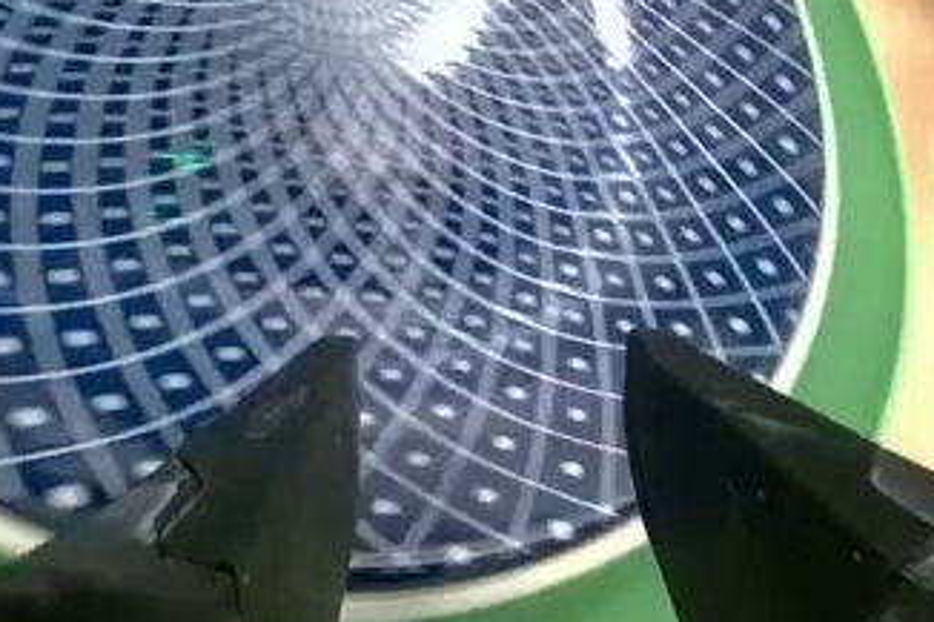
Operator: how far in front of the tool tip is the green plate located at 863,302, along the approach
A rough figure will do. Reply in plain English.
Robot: Close to 0.08 m.
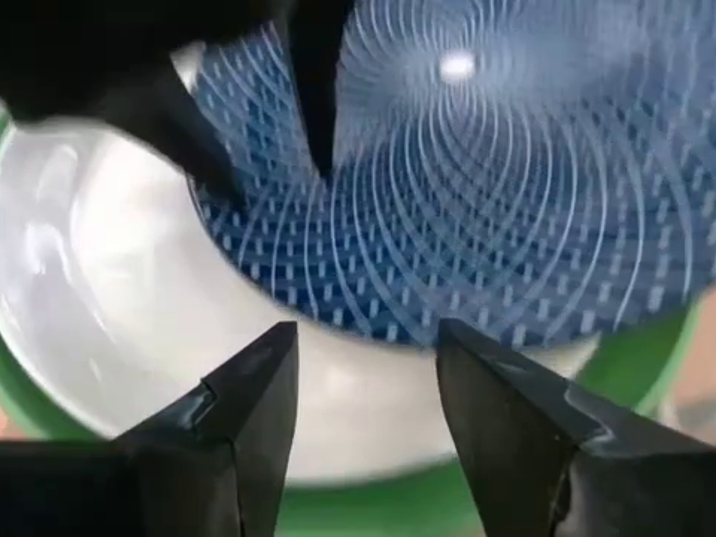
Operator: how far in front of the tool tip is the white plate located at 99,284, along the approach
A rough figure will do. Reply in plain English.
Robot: Close to 0.08 m.
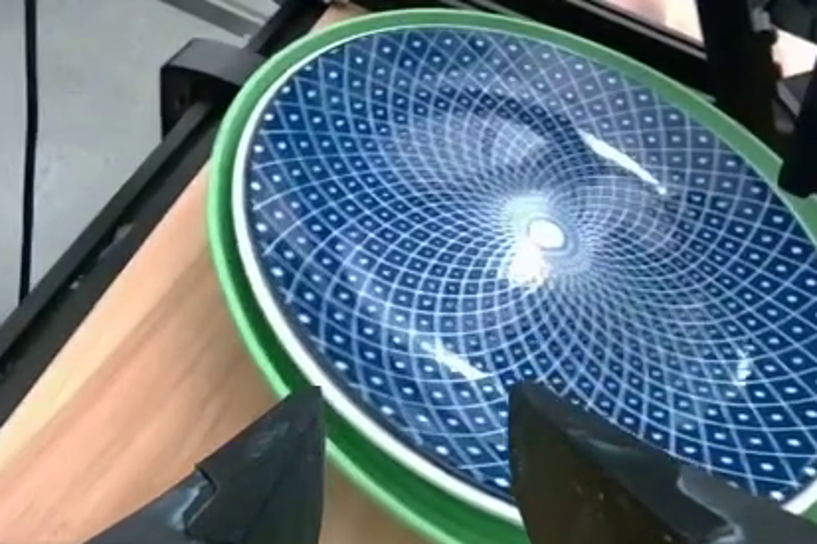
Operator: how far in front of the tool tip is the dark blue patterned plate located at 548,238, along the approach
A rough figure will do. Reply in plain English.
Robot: Close to 0.15 m.
